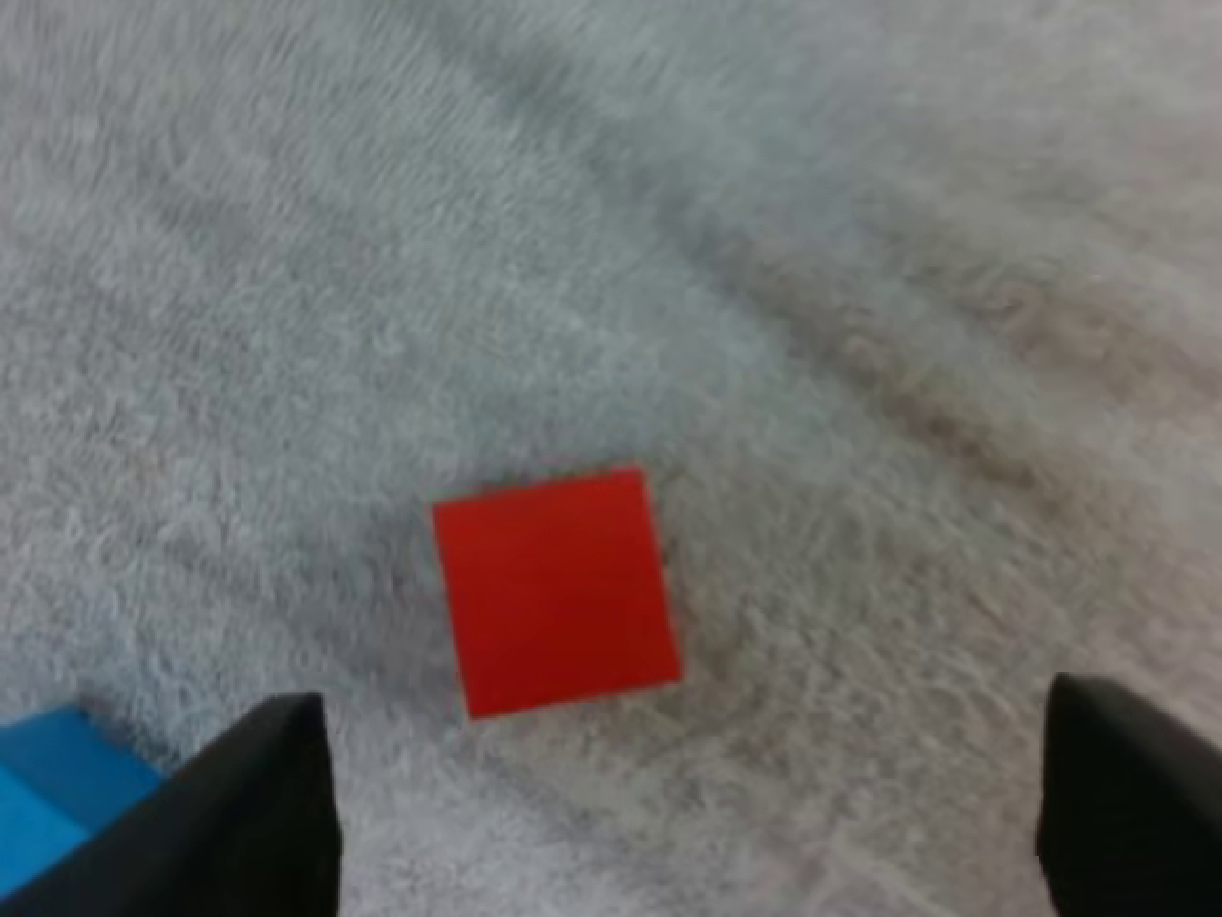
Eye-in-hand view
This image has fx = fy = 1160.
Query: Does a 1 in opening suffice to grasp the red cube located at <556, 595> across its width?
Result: No.
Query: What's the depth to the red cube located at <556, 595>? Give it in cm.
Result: 20.5 cm.
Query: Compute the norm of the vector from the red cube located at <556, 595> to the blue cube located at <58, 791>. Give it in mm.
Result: 94 mm.
